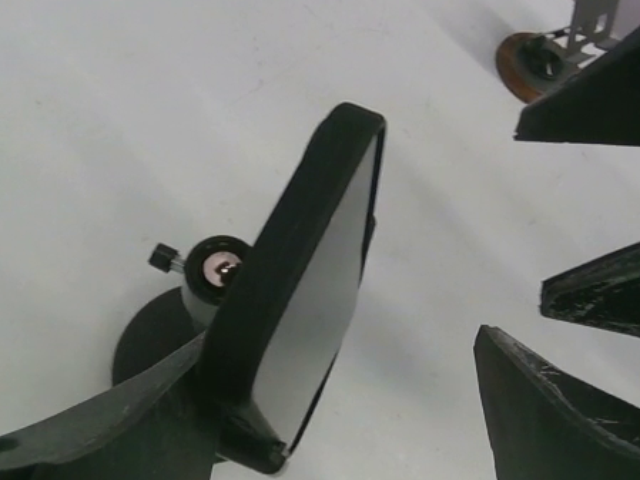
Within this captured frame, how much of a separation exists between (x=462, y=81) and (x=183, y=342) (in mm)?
345

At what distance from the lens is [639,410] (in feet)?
0.26

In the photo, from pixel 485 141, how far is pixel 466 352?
0.642ft

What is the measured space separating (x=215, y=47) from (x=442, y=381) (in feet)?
1.05

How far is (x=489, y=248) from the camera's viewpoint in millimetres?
440

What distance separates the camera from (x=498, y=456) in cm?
10.5

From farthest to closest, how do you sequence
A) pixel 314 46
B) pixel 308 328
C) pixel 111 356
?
pixel 314 46
pixel 111 356
pixel 308 328

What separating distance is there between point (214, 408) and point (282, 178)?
1.054 feet

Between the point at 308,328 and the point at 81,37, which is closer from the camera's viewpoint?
the point at 308,328

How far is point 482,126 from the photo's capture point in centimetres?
49.5

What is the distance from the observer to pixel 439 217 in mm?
443

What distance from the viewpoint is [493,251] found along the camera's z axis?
0.44 metres

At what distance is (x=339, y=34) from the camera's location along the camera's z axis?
50.8cm

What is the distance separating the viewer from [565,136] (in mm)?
220

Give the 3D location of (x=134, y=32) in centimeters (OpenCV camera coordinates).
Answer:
(-14.7, -16.5, 45.8)

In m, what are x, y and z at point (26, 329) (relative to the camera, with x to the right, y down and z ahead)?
(-0.176, 0.054, 0.344)

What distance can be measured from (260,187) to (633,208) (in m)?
0.34

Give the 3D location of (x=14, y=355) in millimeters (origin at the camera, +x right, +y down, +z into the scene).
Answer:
(-179, 68, 336)

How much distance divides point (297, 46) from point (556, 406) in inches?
17.97

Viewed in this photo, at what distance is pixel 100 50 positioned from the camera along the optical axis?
0.44 meters

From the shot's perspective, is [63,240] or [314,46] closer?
[63,240]

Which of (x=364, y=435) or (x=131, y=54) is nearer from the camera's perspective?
(x=364, y=435)

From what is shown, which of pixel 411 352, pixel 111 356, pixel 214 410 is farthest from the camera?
pixel 411 352
